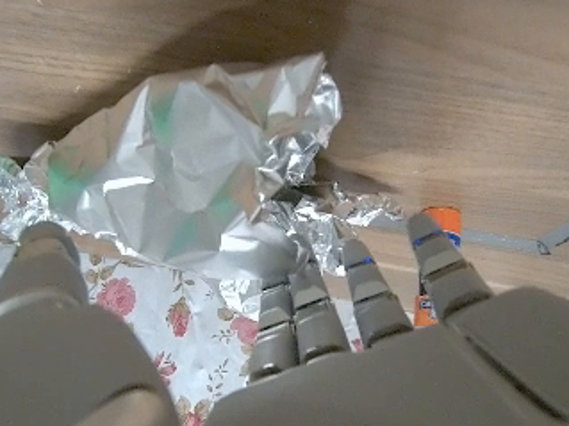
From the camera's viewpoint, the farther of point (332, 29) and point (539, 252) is point (539, 252).
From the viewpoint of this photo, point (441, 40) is 6.6 inches away.
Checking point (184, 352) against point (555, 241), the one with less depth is point (555, 241).
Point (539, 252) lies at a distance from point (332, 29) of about 10.1 inches.
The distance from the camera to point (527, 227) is 11.5 inches.
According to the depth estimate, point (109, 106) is 9.3 inches from the camera.
